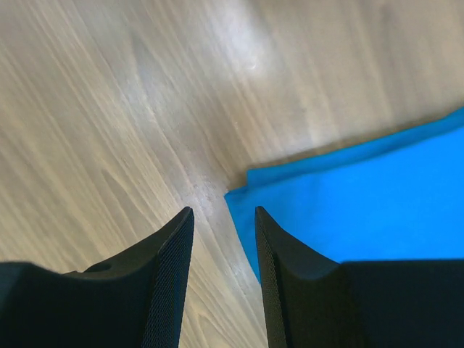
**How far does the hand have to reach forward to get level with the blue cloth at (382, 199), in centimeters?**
2.7 centimeters

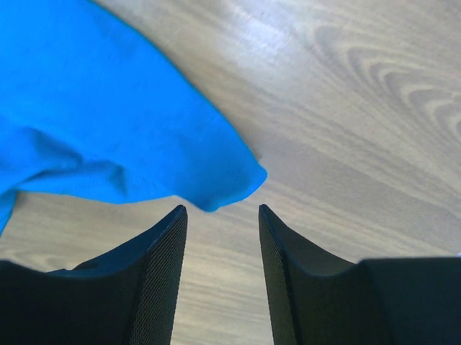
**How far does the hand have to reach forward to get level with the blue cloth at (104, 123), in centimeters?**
4.0 centimeters

